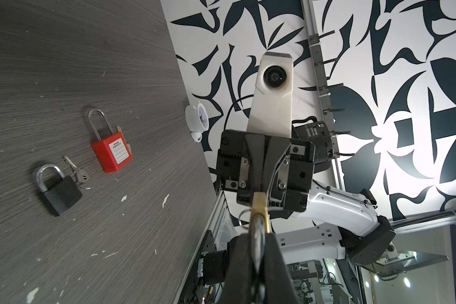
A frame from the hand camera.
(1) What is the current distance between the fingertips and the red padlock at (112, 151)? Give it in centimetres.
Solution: 28.4 centimetres.
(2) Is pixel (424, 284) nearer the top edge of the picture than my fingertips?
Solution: No.
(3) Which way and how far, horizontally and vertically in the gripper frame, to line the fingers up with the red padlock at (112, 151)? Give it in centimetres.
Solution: Left: 20.2 centimetres, then down: 6.7 centimetres.
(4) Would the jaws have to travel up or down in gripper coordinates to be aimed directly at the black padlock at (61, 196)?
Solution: Down.
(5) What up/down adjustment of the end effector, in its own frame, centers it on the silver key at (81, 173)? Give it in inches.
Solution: Down: 2.9 inches.
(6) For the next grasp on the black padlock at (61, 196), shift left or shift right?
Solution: Left.
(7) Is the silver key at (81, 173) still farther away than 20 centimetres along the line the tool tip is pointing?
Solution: No.
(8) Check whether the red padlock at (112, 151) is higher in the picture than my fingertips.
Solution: Yes.
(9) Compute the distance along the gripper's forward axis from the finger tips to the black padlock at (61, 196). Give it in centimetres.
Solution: 10.9 centimetres.
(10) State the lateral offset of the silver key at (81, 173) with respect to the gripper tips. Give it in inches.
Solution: Left: 8.6 inches.
